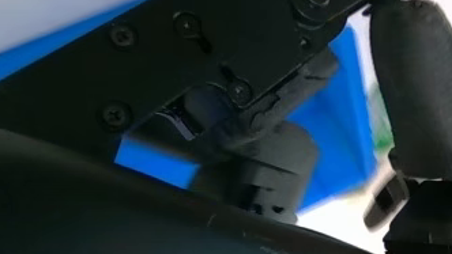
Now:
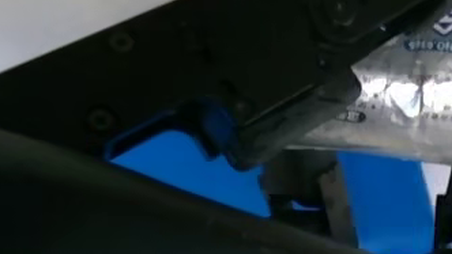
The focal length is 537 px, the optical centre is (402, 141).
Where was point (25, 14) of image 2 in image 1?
out of view
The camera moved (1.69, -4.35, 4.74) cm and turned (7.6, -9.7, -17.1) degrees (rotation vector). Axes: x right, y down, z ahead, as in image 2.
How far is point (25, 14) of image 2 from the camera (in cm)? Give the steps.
Same point in image 1: out of view, so can't triangulate
Depth by eye: about 18.0 cm
